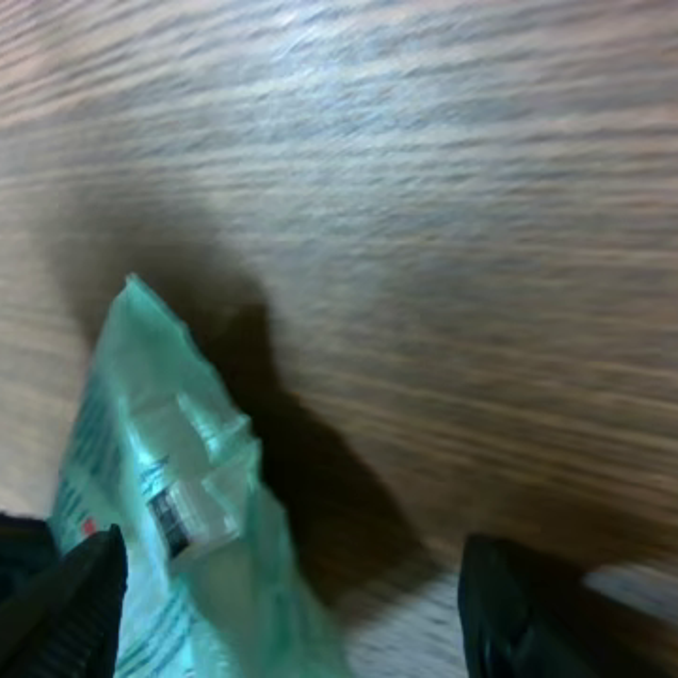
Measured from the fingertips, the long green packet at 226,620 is 13 mm away.
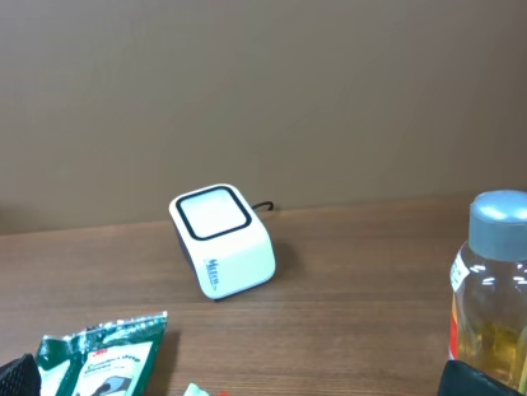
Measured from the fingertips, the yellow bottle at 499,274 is 168 mm away.
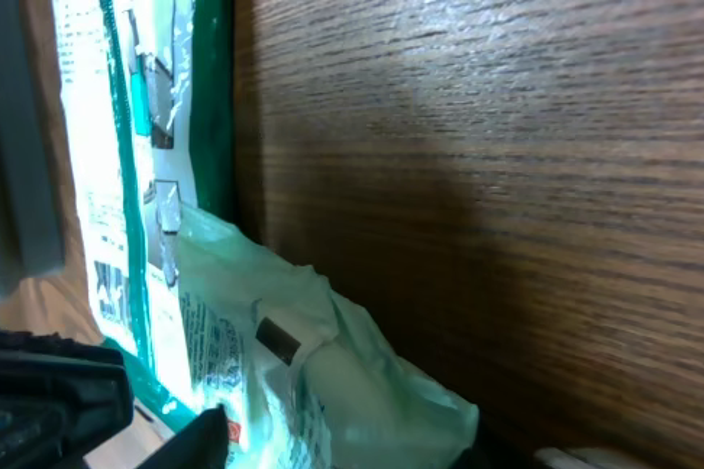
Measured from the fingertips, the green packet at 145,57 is 109 mm away.
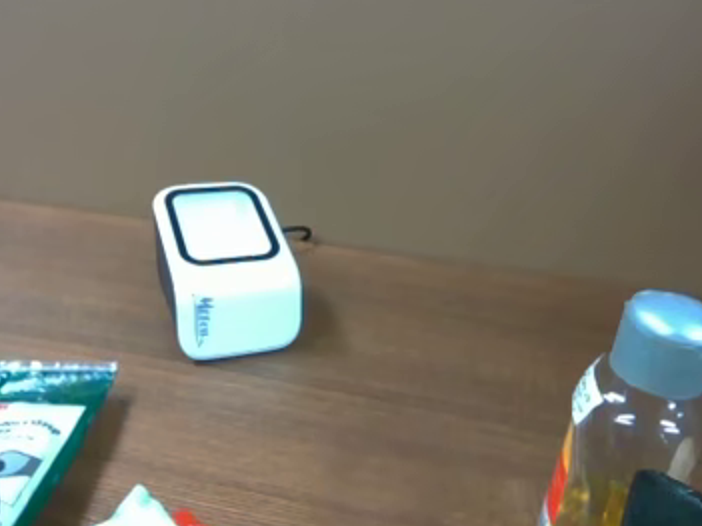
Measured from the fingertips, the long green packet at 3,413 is 305 mm away.
